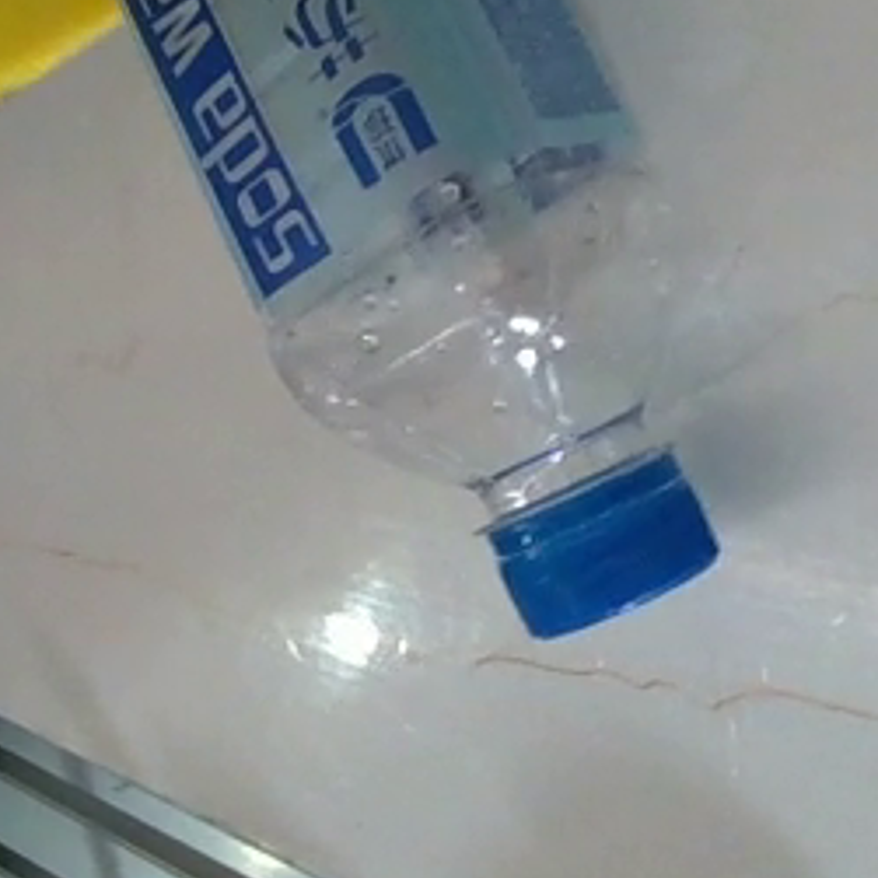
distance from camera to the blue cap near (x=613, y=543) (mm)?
204mm

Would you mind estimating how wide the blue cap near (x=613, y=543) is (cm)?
1.9cm

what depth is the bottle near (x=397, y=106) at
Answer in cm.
19.3cm

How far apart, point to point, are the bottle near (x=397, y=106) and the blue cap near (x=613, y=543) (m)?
0.072m

